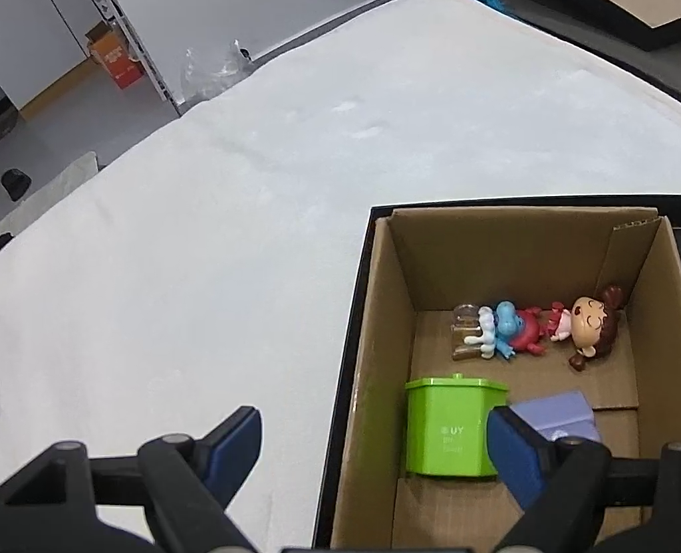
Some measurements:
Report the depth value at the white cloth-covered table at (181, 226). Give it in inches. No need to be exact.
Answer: 18 in
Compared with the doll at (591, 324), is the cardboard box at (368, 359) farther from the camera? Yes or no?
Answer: no
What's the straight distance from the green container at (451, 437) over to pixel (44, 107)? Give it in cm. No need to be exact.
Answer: 263 cm
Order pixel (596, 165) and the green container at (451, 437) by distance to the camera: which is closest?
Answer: the green container at (451, 437)
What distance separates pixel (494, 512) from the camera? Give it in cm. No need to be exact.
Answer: 22 cm
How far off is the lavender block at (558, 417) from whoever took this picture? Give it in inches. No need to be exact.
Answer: 8 in
